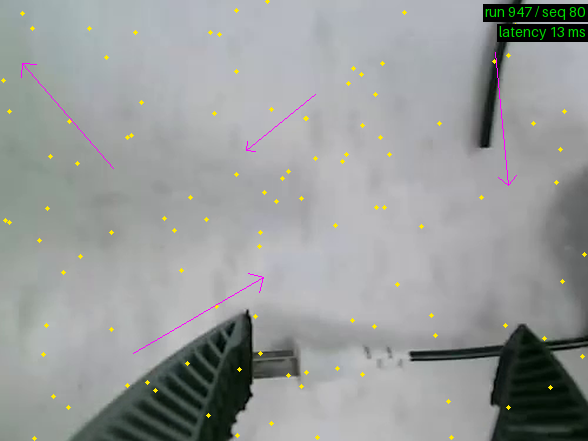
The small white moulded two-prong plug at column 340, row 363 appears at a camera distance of 18 cm.
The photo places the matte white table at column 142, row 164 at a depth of 18 cm.
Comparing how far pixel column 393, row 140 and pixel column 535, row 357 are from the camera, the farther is pixel column 393, row 140.
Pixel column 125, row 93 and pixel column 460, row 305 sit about 13 cm from each other.
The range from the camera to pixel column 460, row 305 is 18 cm.
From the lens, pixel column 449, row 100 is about 18 cm away.
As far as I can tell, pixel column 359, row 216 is 18 cm from the camera.
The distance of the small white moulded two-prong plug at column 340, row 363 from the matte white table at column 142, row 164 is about 9 cm.
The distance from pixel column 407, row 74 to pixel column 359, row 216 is 5 cm.
